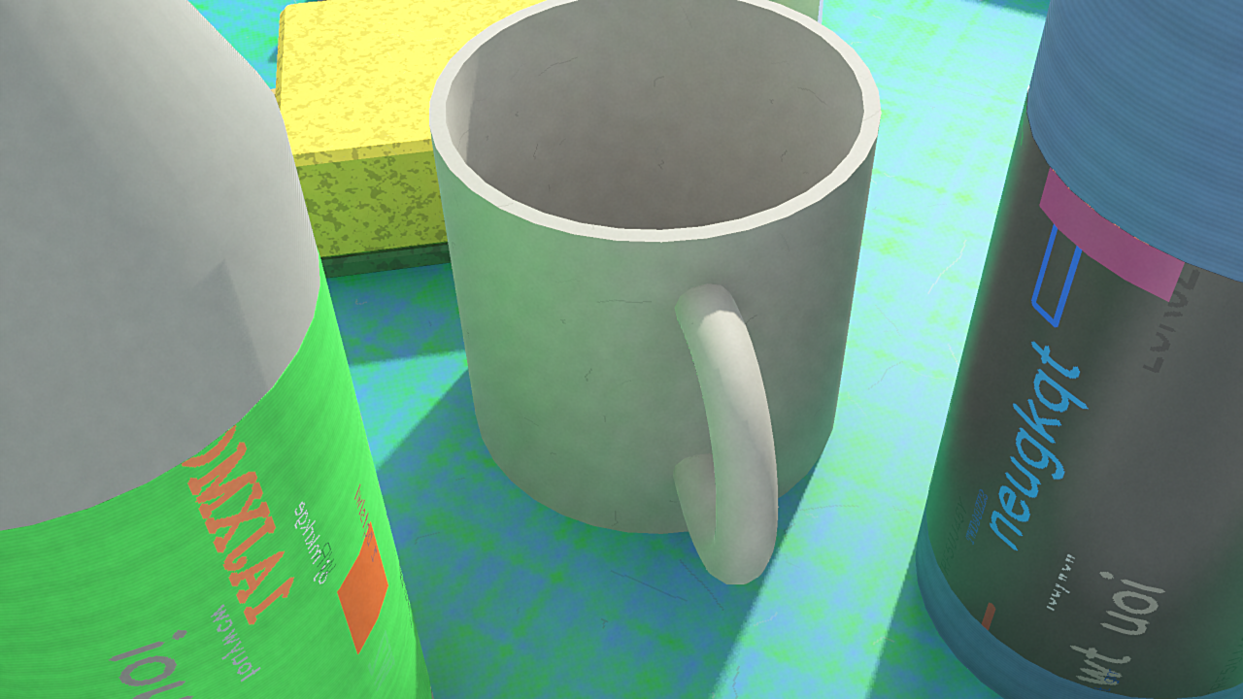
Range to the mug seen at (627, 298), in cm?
approx. 20.7 cm
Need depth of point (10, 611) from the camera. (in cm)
approx. 12.6 cm
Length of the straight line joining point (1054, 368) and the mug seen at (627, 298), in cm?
approx. 6.9 cm
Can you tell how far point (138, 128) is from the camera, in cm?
approx. 10.9 cm
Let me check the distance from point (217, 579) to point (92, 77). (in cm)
approx. 5.7 cm
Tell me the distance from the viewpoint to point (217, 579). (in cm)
approx. 13.5 cm
